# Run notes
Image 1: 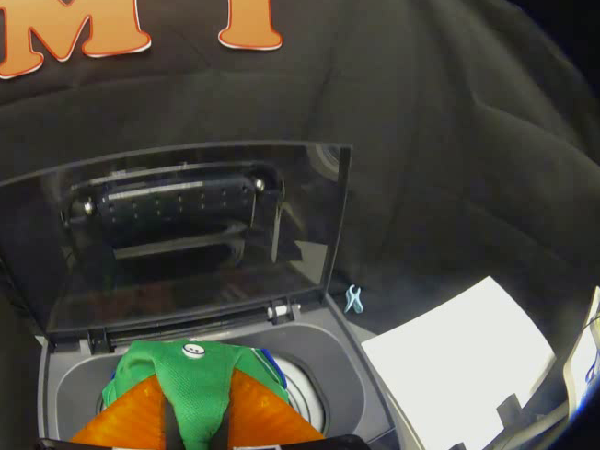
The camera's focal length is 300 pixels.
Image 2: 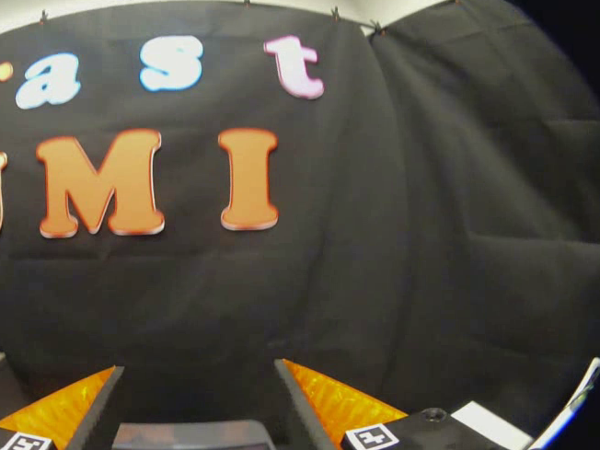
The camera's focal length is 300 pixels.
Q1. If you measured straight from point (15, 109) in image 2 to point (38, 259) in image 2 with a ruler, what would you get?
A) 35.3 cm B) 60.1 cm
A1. B

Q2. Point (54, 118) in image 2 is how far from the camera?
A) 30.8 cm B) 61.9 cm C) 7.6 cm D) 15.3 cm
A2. B

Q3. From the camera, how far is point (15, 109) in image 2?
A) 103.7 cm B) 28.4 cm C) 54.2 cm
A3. C

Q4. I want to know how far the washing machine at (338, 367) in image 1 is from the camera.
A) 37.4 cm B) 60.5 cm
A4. A

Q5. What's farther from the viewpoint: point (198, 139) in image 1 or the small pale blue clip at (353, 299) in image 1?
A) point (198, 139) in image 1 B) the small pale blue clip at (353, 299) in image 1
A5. B

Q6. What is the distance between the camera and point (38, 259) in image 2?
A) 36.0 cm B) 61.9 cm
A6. B

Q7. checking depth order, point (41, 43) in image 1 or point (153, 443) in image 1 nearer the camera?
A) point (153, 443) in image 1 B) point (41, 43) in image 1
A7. A

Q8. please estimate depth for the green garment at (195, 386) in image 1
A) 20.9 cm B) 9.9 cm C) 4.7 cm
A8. B

